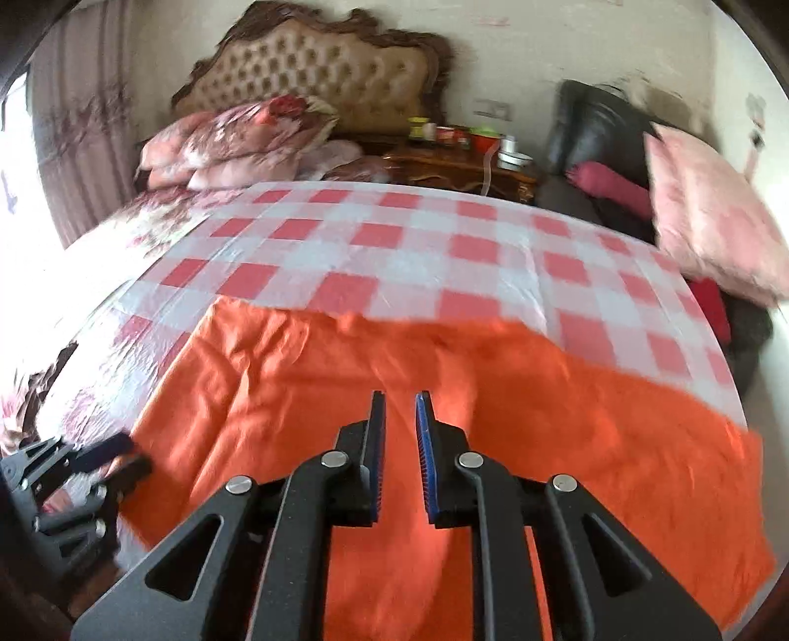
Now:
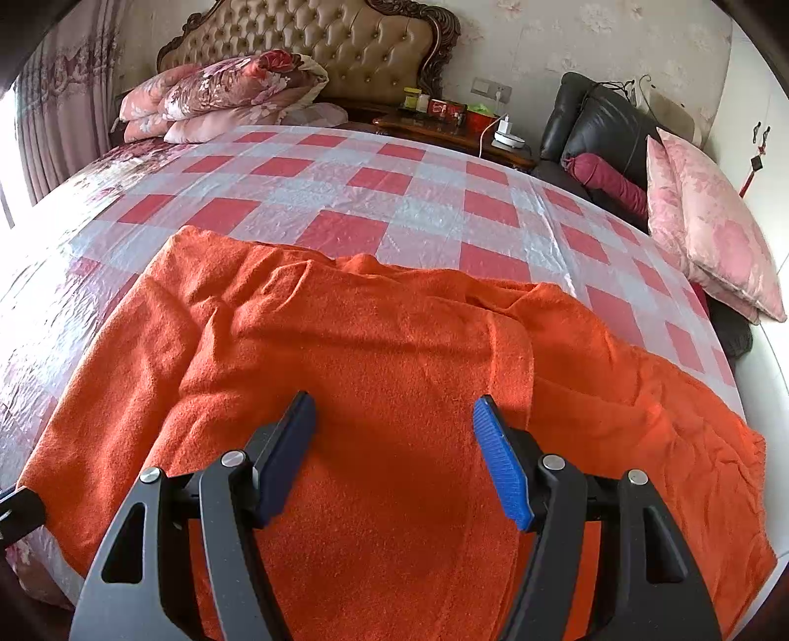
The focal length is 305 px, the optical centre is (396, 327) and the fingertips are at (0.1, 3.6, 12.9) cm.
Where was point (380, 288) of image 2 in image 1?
[360, 342]
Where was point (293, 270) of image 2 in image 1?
[299, 334]
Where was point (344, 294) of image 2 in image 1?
[335, 348]
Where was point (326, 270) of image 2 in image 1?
[321, 332]
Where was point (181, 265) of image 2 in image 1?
[222, 329]
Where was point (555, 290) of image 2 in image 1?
[512, 325]
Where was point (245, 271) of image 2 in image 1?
[267, 335]
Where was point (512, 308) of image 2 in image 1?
[470, 345]
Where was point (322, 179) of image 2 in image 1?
[329, 240]
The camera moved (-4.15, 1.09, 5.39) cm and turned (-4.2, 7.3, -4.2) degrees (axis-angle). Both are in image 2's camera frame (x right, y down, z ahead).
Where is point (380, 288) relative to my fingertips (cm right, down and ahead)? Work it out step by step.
In image 1: (360, 342)
Lens distortion: small
With the camera's turn undone = (360, 342) rotated by (4.2, -7.3, 4.2) degrees = (320, 316)
Disparity in x = 320 − 380 = -60 px
Pixels from centre = 320 − 396 = -76 px
Depth = (focal length × move right − pixels from centre × move ahead) / disparity = (305 × (-4.15) − (-76) × 5.39) / (-60) = (-1265.75 − (-409.64)) / (-60) = -856.11 / (-60) = 14.3 cm
Right of the camera = (x − centre x) × depth / focal length = (380 − 396) × 14.3 / 305 = -0.8 cm
Down from the camera = (y − centre y) × depth / focal length = (288 − 327) × 14.3 / 305 = -1.8 cm
From the fingertips = (right, down, depth) − fingertips = (-0.8, -1.8, 14.3) − (0.1, 3.6, 12.9) = (-0.9, -5.4, 1.4) cm
Between the fingers? no
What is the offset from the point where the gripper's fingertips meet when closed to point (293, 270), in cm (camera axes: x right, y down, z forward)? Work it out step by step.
In image 1: (299, 334)
Lens distortion: small
With the camera's turn undone = (299, 334) rotated by (4.2, -7.3, 4.2) degrees = (255, 302)
Disparity in x = 255 − 293 = -38 px
Pixels from centre = 255 − 396 = -141 px
Depth = (focal length × move right − pixels from centre × move ahead) / disparity = (305 × (-4.15) − (-141) × 5.39) / (-38) = (-1265.75 − (-759.99)) / (-38) = -505.76 / (-38) = 13.3 cm
Right of the camera ≈ -4.8 cm
Down from the camera ≈ -2.6 cm
From the fingertips = (right, down, depth) − fingertips = (-4.8, -2.6, 13.3) − (0.1, 3.6, 12.9) = (-4.9, -6.2, 0.4) cm
Between the fingers? no
